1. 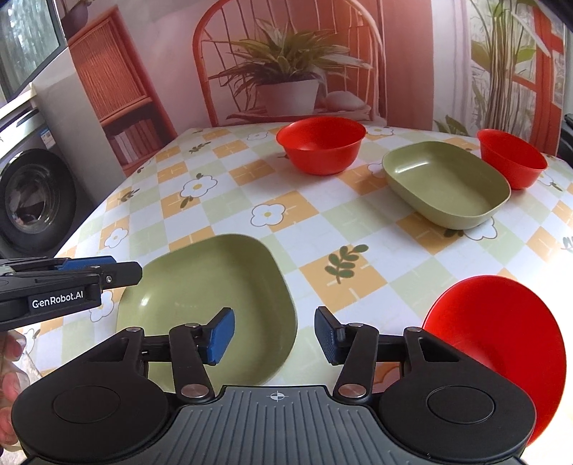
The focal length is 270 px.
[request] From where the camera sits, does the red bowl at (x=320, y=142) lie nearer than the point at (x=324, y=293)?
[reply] Nope.
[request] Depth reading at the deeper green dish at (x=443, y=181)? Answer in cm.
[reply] 28.2
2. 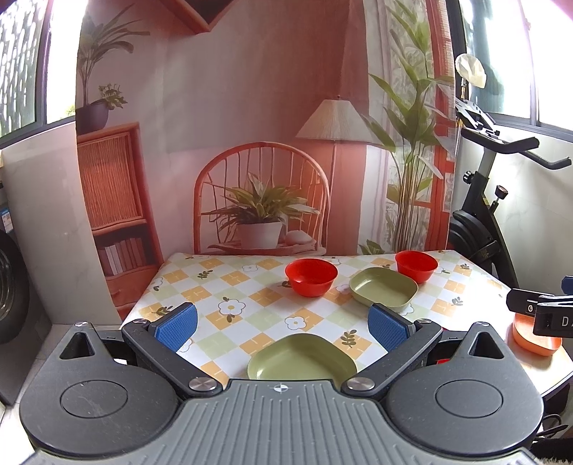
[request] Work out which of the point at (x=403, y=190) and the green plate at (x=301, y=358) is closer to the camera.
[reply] green plate at (x=301, y=358)
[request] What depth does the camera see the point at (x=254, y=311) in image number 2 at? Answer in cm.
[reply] 54.9
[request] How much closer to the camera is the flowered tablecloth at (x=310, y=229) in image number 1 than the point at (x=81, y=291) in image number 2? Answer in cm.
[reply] 82.9
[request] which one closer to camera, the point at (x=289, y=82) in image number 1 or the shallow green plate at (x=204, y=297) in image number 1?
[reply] shallow green plate at (x=204, y=297) in image number 1
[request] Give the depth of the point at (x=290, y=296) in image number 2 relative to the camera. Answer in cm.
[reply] 60.2
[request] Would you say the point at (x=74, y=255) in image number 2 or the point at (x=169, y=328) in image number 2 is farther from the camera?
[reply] point at (x=74, y=255) in image number 2
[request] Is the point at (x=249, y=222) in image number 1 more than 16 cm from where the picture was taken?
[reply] Yep.
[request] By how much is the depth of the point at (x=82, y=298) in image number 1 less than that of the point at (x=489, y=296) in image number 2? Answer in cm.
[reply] 41.4
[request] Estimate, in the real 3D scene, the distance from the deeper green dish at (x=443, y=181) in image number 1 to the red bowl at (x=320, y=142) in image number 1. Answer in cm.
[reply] 18.7
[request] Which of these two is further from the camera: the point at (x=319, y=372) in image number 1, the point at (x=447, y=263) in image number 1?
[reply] point at (x=447, y=263) in image number 1
